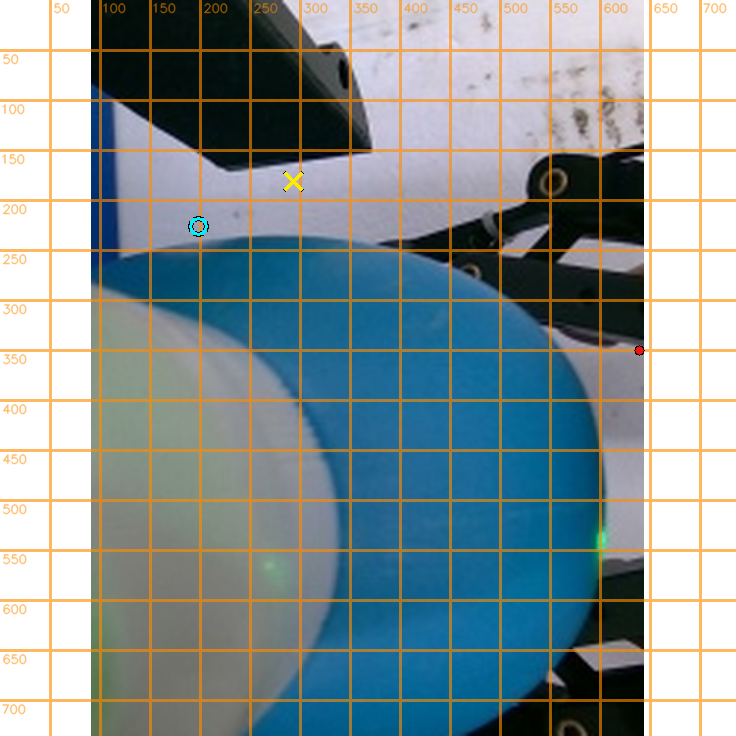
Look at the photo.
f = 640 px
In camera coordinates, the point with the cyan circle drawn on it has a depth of 12.2 inches.
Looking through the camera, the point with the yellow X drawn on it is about 11.8 inches away.
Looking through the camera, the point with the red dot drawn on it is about 10.5 inches away.
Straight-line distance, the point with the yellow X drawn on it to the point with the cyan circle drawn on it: 2.0 inches.
